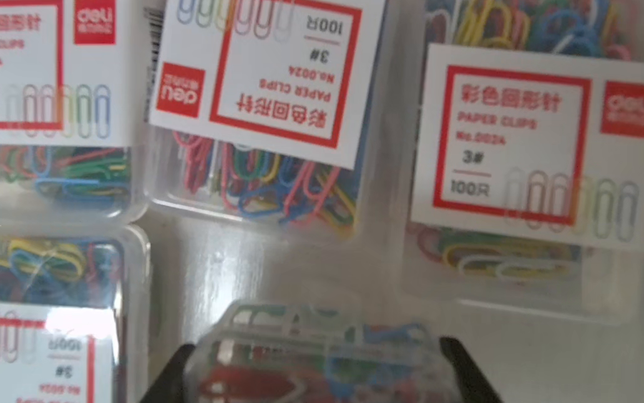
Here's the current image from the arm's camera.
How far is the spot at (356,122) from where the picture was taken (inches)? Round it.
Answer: In camera coordinates, the spot at (356,122) has a depth of 3 in.
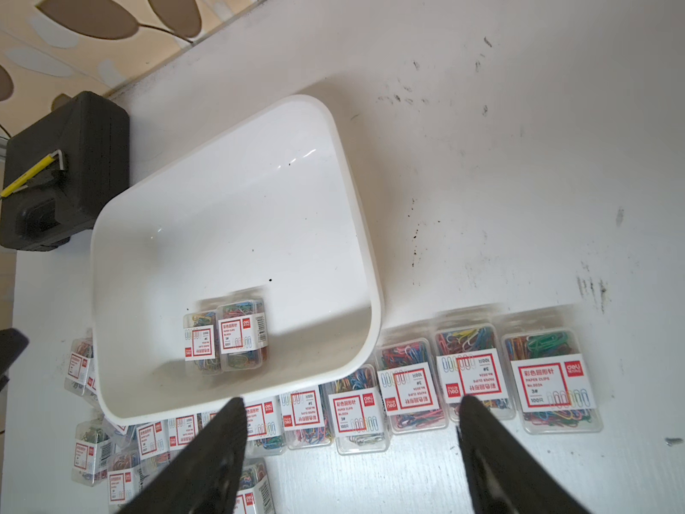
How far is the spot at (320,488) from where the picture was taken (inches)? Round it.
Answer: In camera coordinates, the spot at (320,488) has a depth of 12 in.
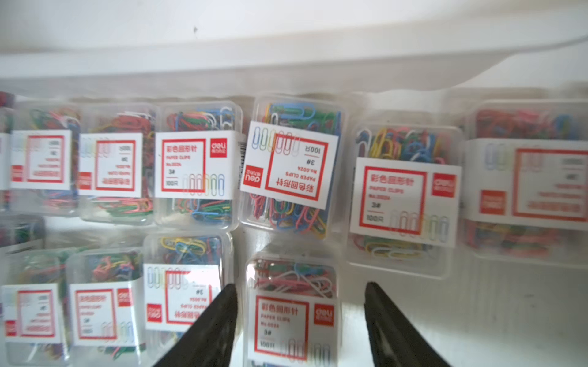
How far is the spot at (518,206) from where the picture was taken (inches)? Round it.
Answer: In camera coordinates, the spot at (518,206) has a depth of 4 in.
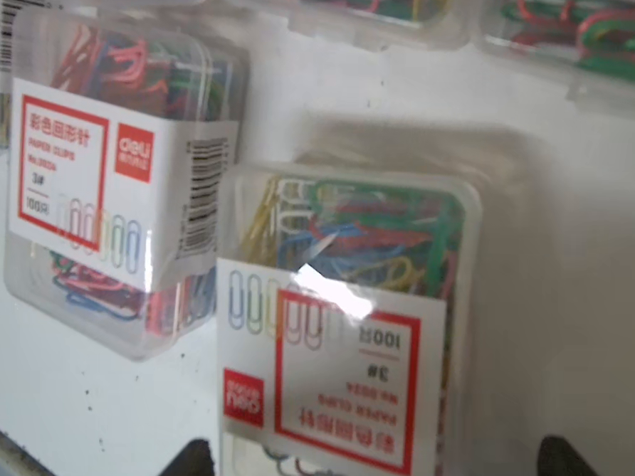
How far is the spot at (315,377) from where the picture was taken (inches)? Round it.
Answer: In camera coordinates, the spot at (315,377) has a depth of 4 in.
